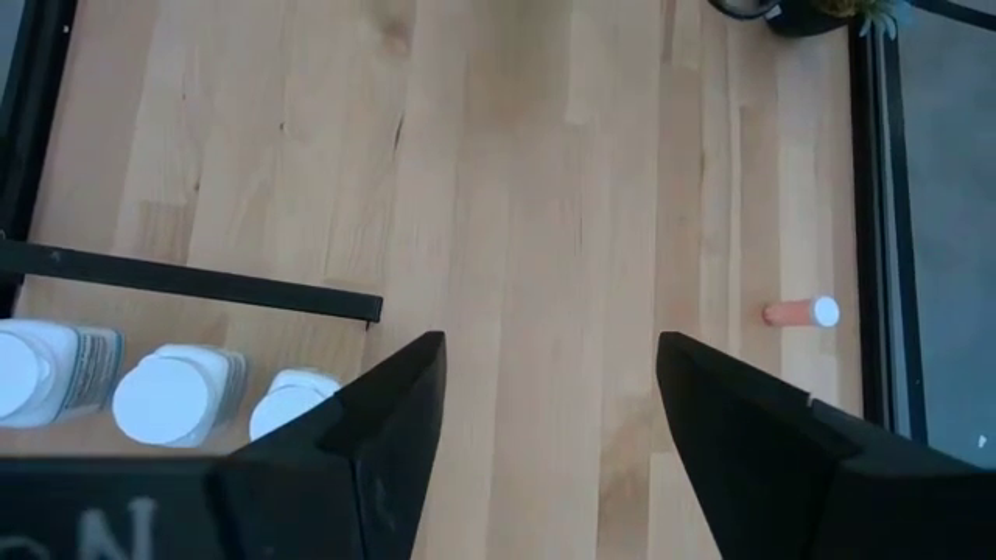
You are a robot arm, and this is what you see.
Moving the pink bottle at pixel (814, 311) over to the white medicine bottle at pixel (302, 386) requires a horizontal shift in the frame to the left.
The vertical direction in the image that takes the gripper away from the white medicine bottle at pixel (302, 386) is up.
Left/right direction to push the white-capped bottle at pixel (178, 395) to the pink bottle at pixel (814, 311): right.
